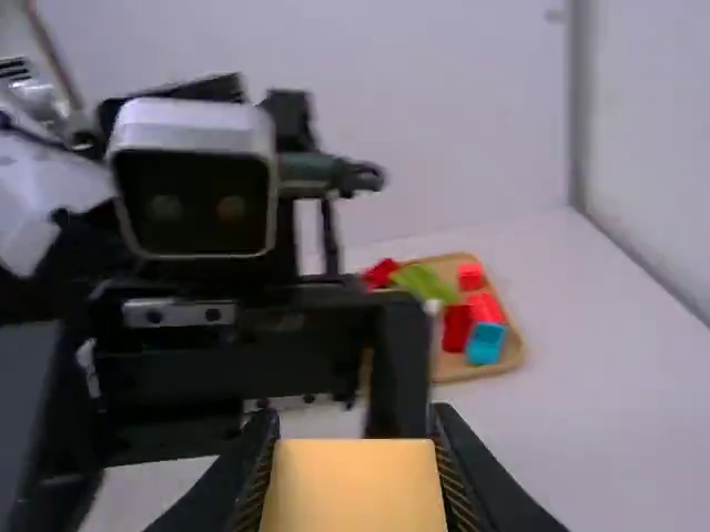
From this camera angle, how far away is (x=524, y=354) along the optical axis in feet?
1.539

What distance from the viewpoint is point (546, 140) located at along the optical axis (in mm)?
730

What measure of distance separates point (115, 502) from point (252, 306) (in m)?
0.404

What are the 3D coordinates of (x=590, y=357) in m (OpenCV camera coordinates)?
(0.247, 0.091, 0.456)

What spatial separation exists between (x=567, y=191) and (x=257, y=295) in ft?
2.491

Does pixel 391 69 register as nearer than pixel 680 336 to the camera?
No

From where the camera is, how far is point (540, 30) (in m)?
0.653

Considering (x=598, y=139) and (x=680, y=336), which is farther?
(x=598, y=139)

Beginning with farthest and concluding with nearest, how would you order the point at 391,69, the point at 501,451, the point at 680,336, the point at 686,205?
1. the point at 391,69
2. the point at 686,205
3. the point at 680,336
4. the point at 501,451

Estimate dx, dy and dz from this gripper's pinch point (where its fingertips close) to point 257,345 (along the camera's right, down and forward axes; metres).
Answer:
(-0.035, -0.009, 0.058)

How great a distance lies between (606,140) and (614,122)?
35 mm

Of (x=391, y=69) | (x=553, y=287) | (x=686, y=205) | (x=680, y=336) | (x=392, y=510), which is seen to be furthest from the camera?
(x=391, y=69)

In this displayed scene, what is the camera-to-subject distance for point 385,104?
706 mm

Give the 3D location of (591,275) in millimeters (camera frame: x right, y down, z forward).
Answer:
(317, 6, 582)

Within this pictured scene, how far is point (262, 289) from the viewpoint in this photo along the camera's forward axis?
0.503 ft

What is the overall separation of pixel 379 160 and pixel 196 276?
0.636 m

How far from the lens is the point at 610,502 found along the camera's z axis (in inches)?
12.79

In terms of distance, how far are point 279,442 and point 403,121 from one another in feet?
2.296

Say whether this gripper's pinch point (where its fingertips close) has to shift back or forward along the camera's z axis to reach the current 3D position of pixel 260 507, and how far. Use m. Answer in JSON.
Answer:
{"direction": "back", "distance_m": 0.020}

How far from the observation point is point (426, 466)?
79 mm

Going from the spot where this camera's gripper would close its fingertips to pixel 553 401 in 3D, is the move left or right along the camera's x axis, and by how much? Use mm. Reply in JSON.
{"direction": "right", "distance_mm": 189}

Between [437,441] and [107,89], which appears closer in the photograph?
[437,441]

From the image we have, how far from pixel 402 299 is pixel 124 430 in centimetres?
10.9

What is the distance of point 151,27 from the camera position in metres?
0.654

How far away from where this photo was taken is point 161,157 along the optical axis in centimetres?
9.8

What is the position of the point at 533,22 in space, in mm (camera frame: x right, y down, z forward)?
(266, -374, 648)

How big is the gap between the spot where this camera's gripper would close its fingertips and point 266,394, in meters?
0.078
